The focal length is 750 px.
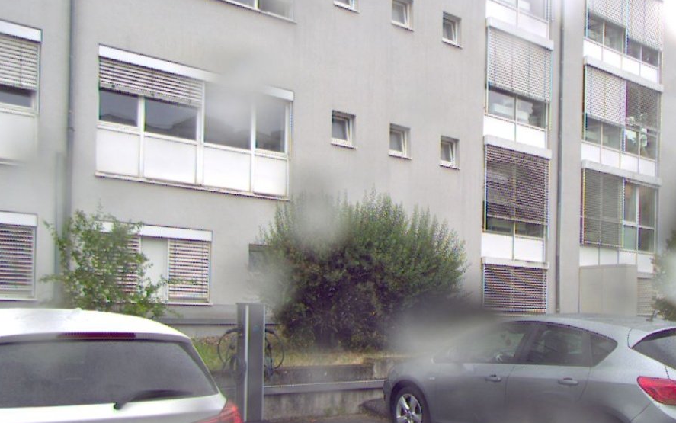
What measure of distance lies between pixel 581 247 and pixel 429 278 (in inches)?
493

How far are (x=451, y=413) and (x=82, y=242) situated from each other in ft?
22.3

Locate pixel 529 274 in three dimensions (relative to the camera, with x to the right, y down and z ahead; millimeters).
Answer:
(5776, 1818, 22191)

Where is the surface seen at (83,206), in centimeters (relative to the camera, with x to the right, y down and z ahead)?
(-454, -5, 1398)

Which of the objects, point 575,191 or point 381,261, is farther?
point 575,191

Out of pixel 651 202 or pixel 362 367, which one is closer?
pixel 362 367

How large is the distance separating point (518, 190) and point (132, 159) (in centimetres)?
1224

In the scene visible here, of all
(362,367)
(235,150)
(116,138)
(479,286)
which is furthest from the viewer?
(479,286)

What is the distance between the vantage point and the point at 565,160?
2254 cm

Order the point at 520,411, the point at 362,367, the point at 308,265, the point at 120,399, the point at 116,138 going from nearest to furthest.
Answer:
the point at 120,399 → the point at 520,411 → the point at 362,367 → the point at 308,265 → the point at 116,138

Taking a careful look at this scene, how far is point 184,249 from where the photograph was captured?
1509 centimetres

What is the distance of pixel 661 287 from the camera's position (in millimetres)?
20410

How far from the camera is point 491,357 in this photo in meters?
7.40

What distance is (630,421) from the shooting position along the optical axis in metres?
5.88

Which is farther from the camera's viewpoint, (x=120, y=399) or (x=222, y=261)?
(x=222, y=261)

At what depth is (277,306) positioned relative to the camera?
38.9 ft

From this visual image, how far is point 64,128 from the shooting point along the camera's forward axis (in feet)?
45.4

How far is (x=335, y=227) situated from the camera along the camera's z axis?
11849mm

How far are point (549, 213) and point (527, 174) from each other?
1.27 metres

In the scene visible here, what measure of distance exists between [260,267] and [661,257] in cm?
1437

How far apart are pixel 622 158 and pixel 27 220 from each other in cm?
1854

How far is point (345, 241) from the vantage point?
460 inches

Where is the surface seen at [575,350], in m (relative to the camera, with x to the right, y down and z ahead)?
(2.18, 1.22, 6.63)
